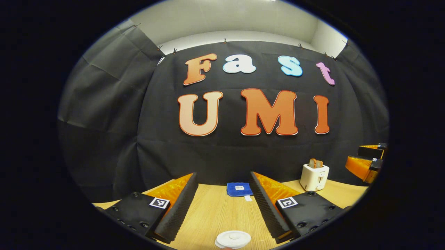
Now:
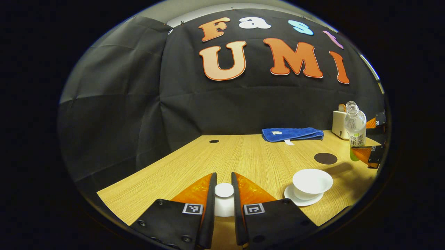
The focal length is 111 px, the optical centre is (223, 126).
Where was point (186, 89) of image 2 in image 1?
[161, 136]
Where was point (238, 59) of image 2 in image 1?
[211, 114]
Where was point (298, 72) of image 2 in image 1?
[270, 131]
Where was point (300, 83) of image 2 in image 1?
[271, 142]
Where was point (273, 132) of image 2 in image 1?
[236, 187]
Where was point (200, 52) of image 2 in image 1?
[178, 99]
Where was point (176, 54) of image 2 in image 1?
[158, 96]
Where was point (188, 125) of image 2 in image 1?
[161, 169]
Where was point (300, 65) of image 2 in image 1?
[274, 122]
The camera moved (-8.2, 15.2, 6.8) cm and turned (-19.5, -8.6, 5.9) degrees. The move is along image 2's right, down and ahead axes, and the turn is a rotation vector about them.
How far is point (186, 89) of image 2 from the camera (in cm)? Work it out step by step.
Same point in image 1: (161, 136)
Lens distortion: too large to triangulate
Estimated depth ~ 66.6 cm
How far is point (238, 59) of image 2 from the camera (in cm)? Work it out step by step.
Same point in image 1: (211, 114)
Lens distortion: too large to triangulate
Estimated depth ~ 55.4 cm
